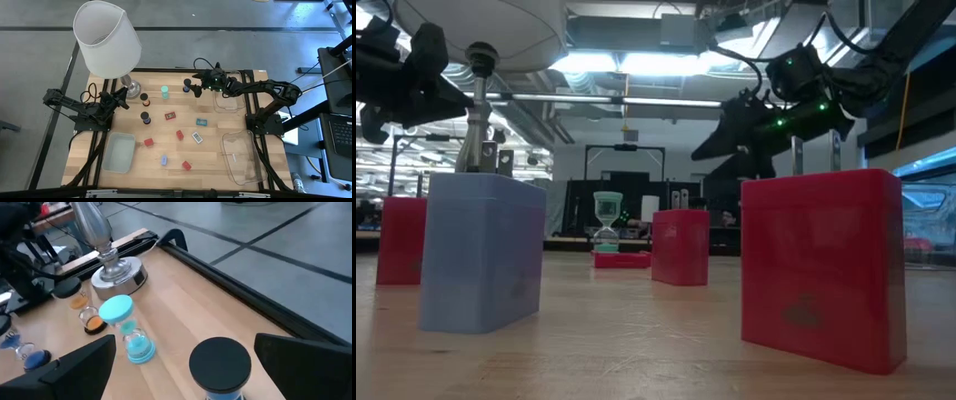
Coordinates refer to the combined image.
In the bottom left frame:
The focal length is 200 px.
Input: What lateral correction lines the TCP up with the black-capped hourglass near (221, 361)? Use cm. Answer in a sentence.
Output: For the fingers to line up with the black-capped hourglass near (221, 361), the hand should shift 3 centimetres to the right.
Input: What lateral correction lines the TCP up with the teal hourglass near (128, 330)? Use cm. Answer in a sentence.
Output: For the fingers to line up with the teal hourglass near (128, 330), the hand should shift 6 centimetres to the left.
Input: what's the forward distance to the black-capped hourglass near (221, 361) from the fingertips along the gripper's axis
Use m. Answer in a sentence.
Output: To be level with the black-capped hourglass near (221, 361), the gripper must still advance 0.03 metres.
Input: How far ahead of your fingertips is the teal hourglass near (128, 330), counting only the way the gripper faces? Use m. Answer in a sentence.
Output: Measured along the approach axis, the fingertips are short of the teal hourglass near (128, 330) by 0.14 metres.
